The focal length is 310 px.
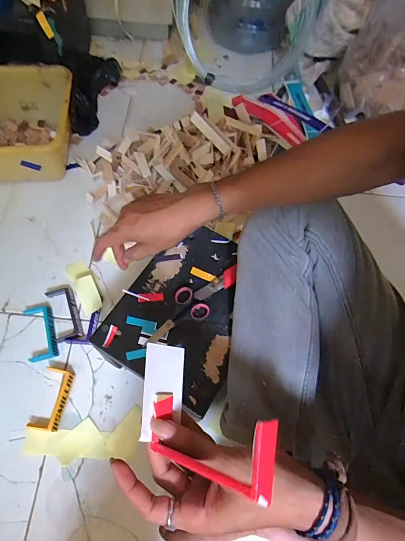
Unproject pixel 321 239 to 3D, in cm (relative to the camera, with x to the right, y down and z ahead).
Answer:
(15.2, -3.2, 42.8)

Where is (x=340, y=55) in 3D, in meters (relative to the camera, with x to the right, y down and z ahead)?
(0.365, -0.557, 0.978)

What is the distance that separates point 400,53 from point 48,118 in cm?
84.0

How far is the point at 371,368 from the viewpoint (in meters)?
0.444

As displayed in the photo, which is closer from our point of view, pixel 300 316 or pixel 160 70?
pixel 300 316

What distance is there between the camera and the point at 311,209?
0.423m

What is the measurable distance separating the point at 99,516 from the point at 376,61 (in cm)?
111.9

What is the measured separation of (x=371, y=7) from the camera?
0.839m

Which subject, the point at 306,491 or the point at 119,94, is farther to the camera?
the point at 119,94

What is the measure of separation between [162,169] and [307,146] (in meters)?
0.317

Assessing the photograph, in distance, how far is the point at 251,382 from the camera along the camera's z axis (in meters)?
0.422

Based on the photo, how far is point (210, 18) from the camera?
1055mm

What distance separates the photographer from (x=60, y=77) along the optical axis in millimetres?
767

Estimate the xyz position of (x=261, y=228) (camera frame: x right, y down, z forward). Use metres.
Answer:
(0.076, -0.048, 0.438)

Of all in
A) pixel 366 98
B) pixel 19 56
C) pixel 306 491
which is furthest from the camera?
pixel 366 98

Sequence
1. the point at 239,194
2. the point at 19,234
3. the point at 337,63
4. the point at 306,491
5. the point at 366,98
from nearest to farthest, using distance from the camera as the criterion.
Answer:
the point at 306,491
the point at 239,194
the point at 19,234
the point at 366,98
the point at 337,63

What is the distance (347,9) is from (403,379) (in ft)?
2.745

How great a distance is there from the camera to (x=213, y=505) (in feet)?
0.700

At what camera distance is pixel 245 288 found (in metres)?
0.455

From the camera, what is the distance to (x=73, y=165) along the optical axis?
2.588ft

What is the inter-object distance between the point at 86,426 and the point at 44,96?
2.539 ft

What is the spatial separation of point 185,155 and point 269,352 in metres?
0.420

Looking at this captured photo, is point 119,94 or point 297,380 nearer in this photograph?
point 297,380
